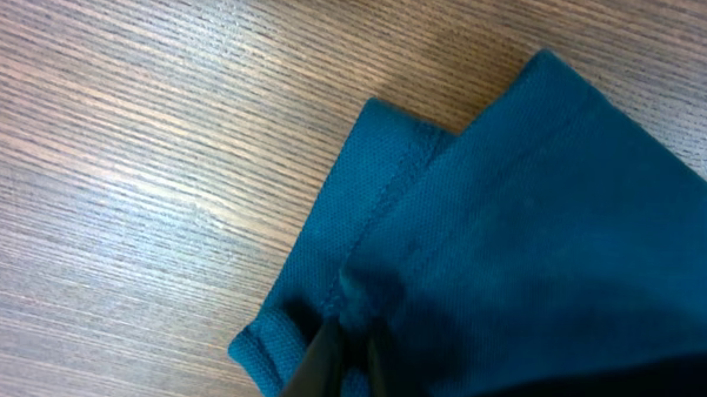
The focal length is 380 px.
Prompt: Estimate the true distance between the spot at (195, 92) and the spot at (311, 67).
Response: 39 mm

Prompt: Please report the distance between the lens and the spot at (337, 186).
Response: 118 mm

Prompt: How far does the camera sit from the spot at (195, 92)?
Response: 125 mm

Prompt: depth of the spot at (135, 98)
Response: 127 mm

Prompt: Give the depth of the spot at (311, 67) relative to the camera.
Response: 121 mm

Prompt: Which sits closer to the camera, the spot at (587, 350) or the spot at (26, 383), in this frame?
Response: the spot at (587, 350)

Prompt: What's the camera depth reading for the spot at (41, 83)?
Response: 127 mm

